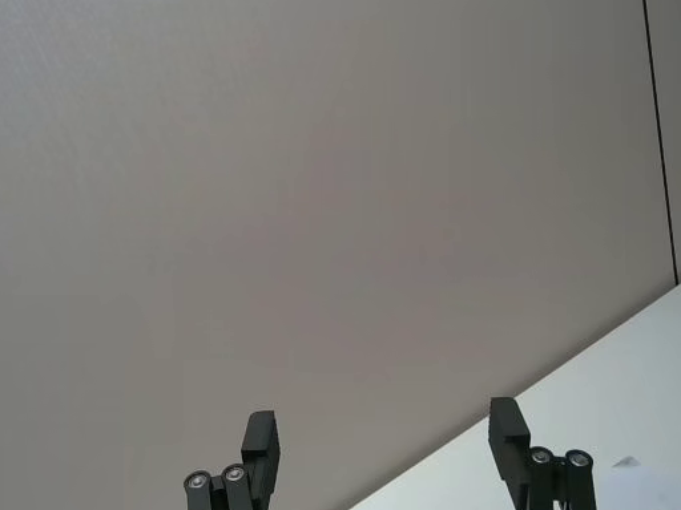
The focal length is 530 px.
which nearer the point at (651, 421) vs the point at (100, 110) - The point at (100, 110).
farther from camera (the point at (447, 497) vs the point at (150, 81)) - The point at (447, 497).
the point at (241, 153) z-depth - 12.8 inches.
